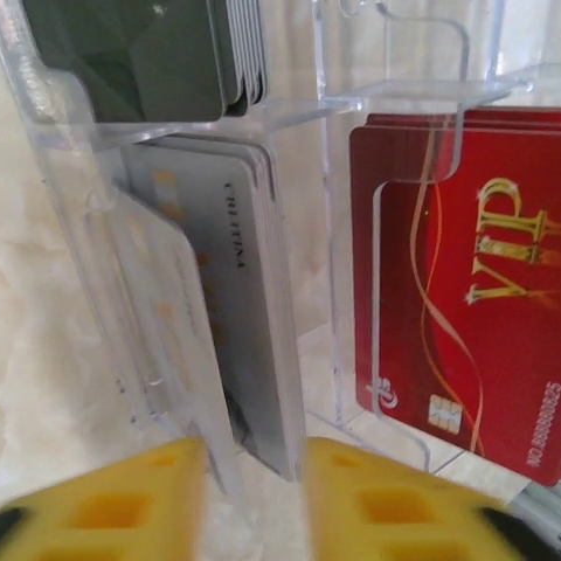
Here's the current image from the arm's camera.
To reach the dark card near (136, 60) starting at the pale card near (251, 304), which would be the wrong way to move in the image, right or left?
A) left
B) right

B) right

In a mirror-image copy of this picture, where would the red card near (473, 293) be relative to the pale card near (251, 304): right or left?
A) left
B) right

A) left

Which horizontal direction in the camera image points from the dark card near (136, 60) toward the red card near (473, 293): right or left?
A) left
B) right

B) right

